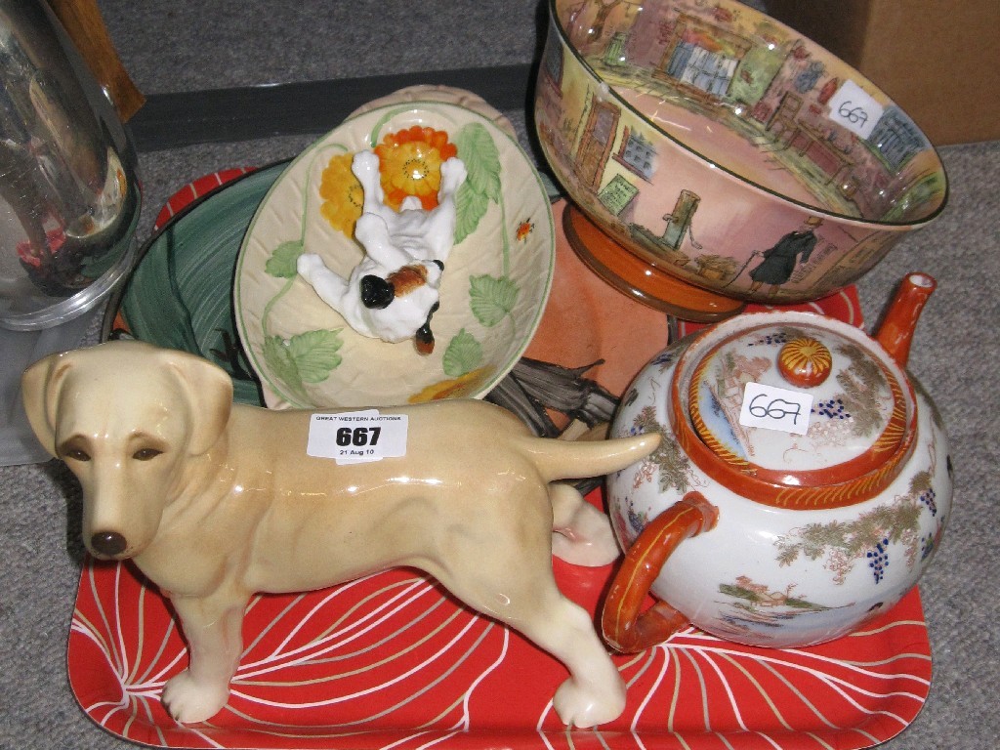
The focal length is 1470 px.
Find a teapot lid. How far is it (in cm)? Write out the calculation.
Position in the image: (794, 410)
Endpoints: (674, 380), (912, 438)
Size in the image = √((912 - 674)² + (438 - 380)²) = 245 px
Actual size ≈ 9.8 cm
Depth = focal length · actual size / size in the image = 1470 · 9.8 / 245 = 58.8 cm
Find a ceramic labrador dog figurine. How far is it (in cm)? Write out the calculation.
Position in the image: (322, 511)
Endpoints: (32, 426), (607, 561)
Size in the image = √((607 - 32)² + (561 - 426)²) = 591 px
Actual size ≈ 23.8 cm
Depth = focal length · actual size / size in the image = 1470 · 23.8 / 591 = 59.2 cm
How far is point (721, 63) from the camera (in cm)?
81.4
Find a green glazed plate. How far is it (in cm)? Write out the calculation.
Position in the image: (194, 282)
Endpoints: (174, 348), (228, 182)
Size in the image = √((228 - 174)² + (348 - 182)²) = 175 px
Actual size ≈ 9.0 cm
Depth = focal length · actual size / size in the image = 1470 · 9.0 / 175 = 75.6 cm
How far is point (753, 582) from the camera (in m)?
0.606
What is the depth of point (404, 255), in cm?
73.8
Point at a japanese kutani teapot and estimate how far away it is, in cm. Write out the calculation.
Position in the image: (778, 481)
Endpoints: (619, 649), (934, 283)
Size in the image = √((934 - 619)² + (649 - 283)²) = 483 px
Actual size ≈ 19.7 cm
Depth = focal length · actual size / size in the image = 1470 · 19.7 / 483 = 60.0 cm
